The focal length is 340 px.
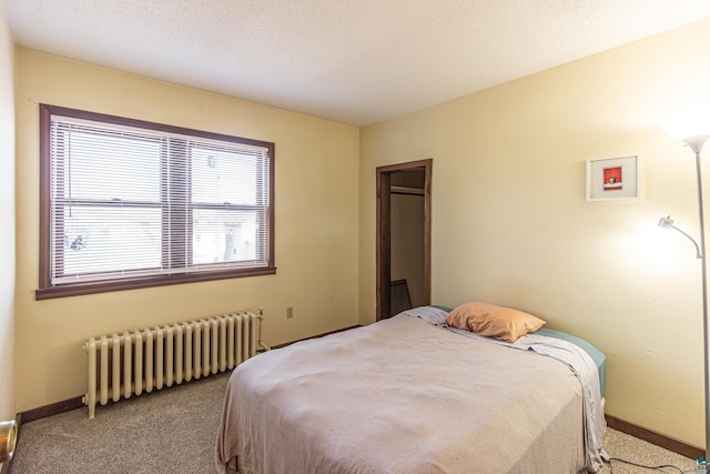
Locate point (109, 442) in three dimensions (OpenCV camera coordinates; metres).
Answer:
(-1.52, 1.27, 2.09)

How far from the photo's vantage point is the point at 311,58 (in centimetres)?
236

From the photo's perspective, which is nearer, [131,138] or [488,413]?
[488,413]

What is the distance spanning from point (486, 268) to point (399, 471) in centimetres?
212

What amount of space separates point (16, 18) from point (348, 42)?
6.20ft

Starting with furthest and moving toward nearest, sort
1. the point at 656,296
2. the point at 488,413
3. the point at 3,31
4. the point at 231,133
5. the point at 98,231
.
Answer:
the point at 231,133
the point at 98,231
the point at 656,296
the point at 3,31
the point at 488,413

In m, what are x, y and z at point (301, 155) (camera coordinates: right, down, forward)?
(-0.58, -0.87, 3.64)

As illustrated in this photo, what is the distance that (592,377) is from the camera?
6.47ft

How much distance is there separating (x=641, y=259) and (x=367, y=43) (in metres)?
2.21

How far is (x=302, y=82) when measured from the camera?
2.78 metres

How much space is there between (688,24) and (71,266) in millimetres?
4256

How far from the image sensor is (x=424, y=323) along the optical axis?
2.72 meters

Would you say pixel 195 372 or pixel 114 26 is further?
pixel 195 372

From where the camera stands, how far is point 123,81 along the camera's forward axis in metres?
2.59

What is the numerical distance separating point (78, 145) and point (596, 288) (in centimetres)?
378

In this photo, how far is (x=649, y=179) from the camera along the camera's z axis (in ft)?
6.88

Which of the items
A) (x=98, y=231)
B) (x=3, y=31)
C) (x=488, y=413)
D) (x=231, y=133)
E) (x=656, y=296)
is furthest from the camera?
(x=231, y=133)

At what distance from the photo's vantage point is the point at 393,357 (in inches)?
80.1

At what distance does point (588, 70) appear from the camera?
91.8 inches

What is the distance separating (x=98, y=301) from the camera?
252 centimetres

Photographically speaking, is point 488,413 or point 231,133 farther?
point 231,133

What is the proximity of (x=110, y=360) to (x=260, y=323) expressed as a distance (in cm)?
119

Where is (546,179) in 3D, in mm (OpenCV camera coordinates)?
(1452, -438, 2564)
